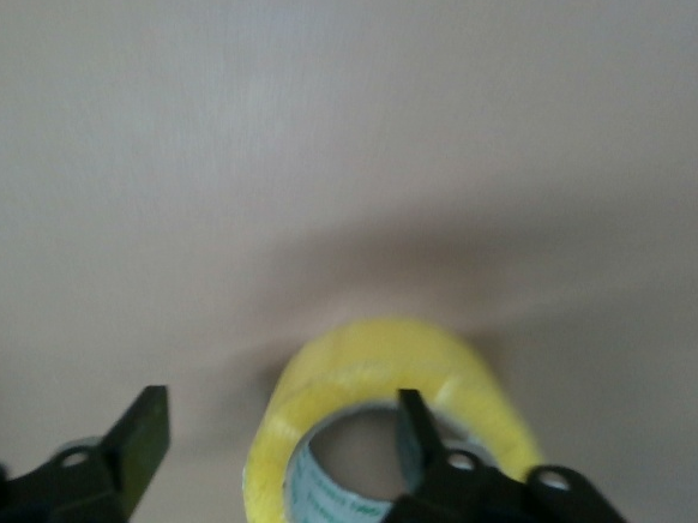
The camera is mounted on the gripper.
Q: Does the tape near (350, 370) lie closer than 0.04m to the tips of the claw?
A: yes
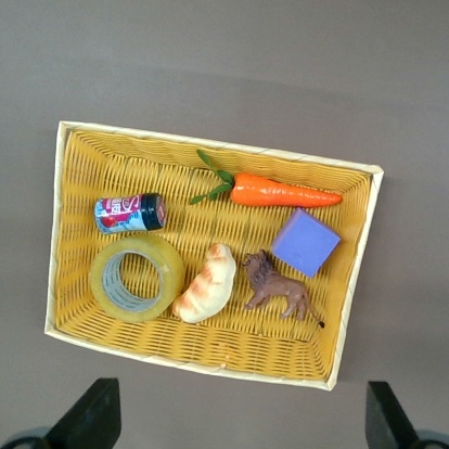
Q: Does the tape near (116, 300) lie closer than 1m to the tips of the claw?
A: yes
